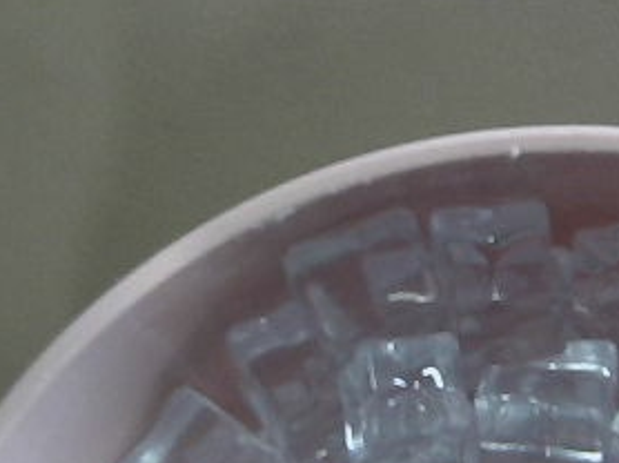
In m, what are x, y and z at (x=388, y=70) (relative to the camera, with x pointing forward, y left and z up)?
(0.235, -0.018, 0.037)

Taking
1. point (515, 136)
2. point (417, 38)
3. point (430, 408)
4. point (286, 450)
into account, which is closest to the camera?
point (515, 136)

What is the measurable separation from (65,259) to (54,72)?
4.4 cm

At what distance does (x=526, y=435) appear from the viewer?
0.599 feet

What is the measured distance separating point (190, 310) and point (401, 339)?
35mm

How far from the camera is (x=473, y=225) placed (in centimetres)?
18.1

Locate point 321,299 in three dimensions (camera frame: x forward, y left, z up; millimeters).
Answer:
(186, -2, -12)

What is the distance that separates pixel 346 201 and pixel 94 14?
0.379 feet

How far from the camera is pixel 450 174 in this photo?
0.477 feet

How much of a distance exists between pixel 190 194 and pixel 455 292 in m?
0.088

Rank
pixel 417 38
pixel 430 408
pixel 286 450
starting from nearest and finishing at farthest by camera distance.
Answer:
pixel 430 408
pixel 286 450
pixel 417 38

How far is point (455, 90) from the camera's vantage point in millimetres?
233

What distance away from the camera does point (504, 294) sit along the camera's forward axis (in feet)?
0.589

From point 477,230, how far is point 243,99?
3.20 inches

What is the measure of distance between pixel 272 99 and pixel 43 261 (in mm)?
67

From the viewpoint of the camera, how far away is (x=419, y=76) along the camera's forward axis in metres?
0.234

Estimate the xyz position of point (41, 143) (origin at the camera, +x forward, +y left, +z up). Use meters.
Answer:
(0.250, 0.063, 0.021)

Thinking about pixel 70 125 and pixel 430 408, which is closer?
pixel 430 408

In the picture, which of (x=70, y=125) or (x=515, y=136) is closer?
(x=515, y=136)

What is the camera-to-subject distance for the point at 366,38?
23.5 cm

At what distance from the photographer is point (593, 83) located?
227 millimetres

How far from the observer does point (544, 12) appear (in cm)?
22.7

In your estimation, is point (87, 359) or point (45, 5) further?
point (45, 5)
